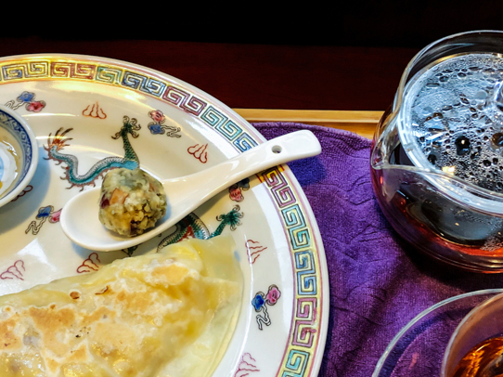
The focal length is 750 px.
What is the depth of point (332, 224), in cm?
35.9
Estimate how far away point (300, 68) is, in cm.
44.1
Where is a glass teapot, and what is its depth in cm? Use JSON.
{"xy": [502, 145], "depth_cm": 31.2}
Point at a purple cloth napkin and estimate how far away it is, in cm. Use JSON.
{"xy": [369, 297], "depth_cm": 33.7}
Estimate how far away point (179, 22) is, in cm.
44.6
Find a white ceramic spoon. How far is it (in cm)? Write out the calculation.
Location: (184, 192)
Endpoints: (68, 236), (316, 139)
Apparent size = √((316 − 68)² + (236 − 139)²) = 266 px
Real size ≈ 12.6 cm
Distance from the camera = focal length × real size ÷ apparent size = 750 × 12.6 ÷ 266 = 35.5 cm
